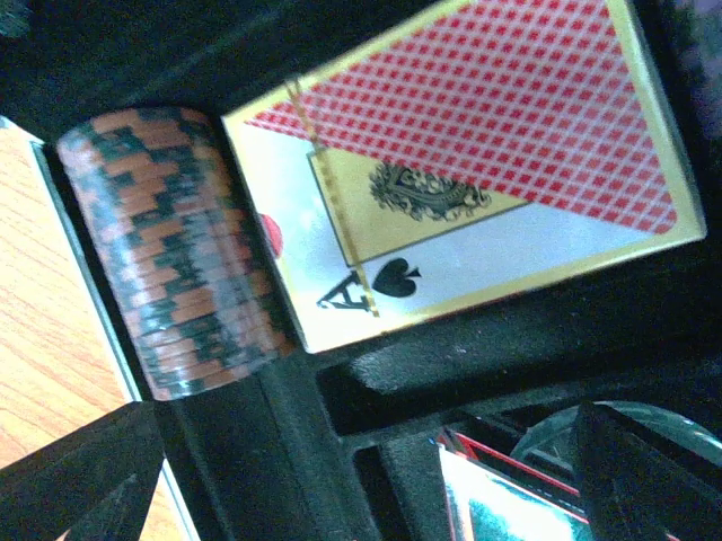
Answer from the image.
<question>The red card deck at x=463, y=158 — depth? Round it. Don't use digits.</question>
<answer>Nine centimetres.</answer>
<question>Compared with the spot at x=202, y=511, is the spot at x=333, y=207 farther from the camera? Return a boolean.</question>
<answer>False</answer>
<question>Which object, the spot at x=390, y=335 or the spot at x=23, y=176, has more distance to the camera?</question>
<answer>The spot at x=23, y=176.</answer>
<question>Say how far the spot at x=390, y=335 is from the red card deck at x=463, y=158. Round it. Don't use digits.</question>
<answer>Five centimetres.</answer>
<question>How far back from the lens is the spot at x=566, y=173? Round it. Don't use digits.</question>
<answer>Nine centimetres.</answer>
